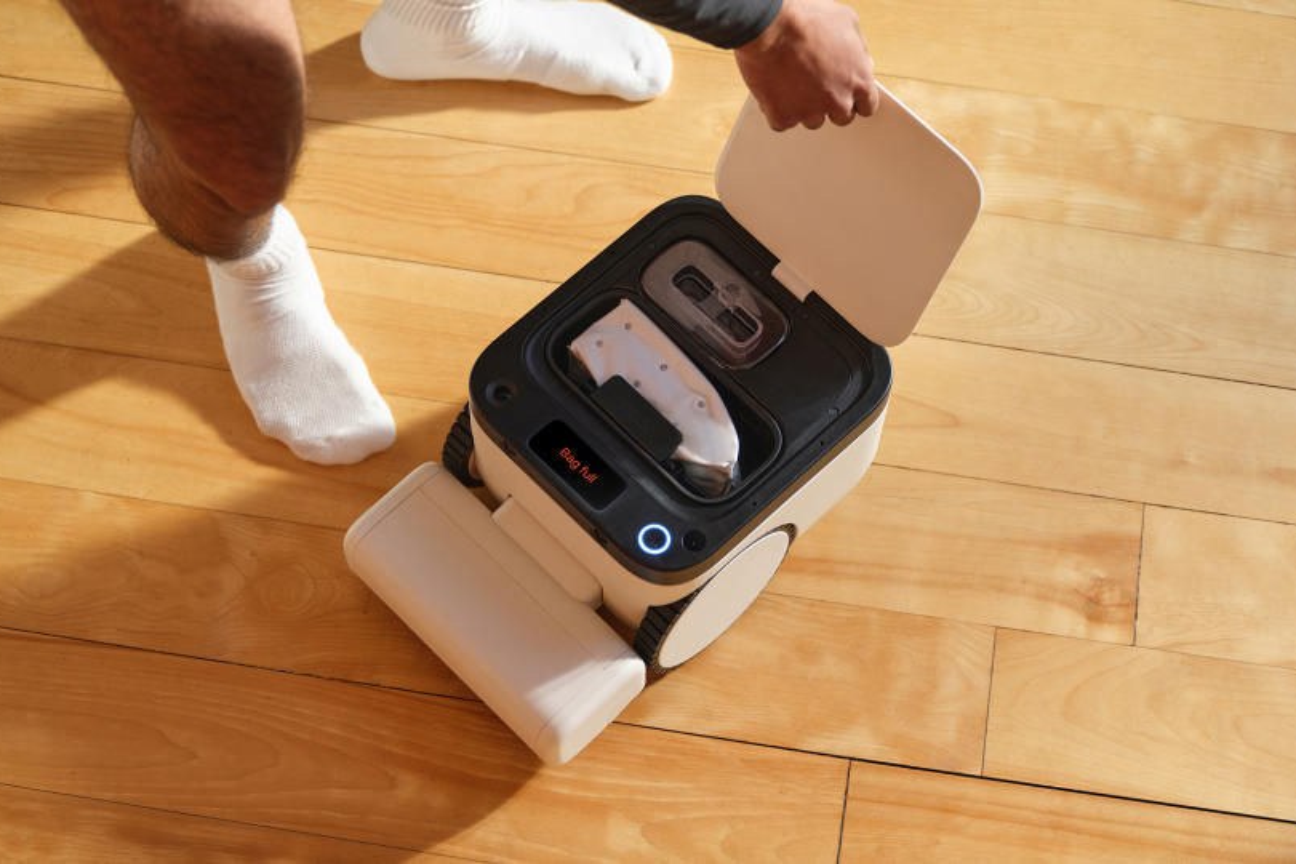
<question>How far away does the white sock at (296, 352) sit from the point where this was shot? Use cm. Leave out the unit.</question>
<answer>145.5</answer>
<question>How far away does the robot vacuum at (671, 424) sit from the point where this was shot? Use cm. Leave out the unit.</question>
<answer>127.5</answer>
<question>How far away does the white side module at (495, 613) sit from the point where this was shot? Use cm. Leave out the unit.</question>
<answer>132.3</answer>
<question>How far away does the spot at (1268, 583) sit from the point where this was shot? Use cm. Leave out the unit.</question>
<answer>146.6</answer>
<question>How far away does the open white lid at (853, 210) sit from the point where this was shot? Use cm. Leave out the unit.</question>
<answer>126.4</answer>
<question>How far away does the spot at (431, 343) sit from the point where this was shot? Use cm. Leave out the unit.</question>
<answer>151.0</answer>
